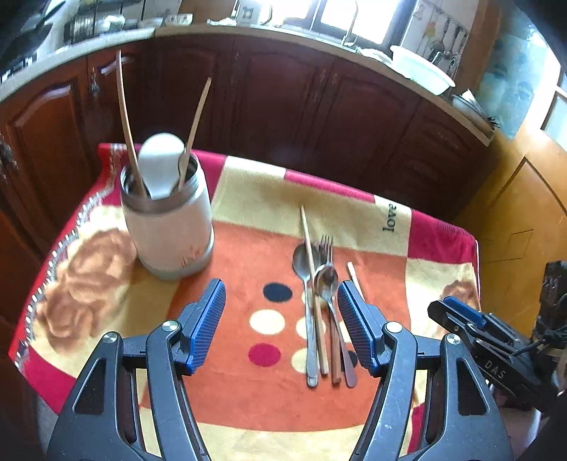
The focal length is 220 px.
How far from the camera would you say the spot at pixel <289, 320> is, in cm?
About 25.0 centimeters

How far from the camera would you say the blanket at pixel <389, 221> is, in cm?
About 34.9 centimeters

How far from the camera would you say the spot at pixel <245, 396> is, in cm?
About 18.1 centimeters

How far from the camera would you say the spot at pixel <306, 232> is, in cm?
About 31.3 centimeters

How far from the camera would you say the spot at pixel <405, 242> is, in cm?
About 34.8 centimeters

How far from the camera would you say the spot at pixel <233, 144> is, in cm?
About 101.0 centimeters

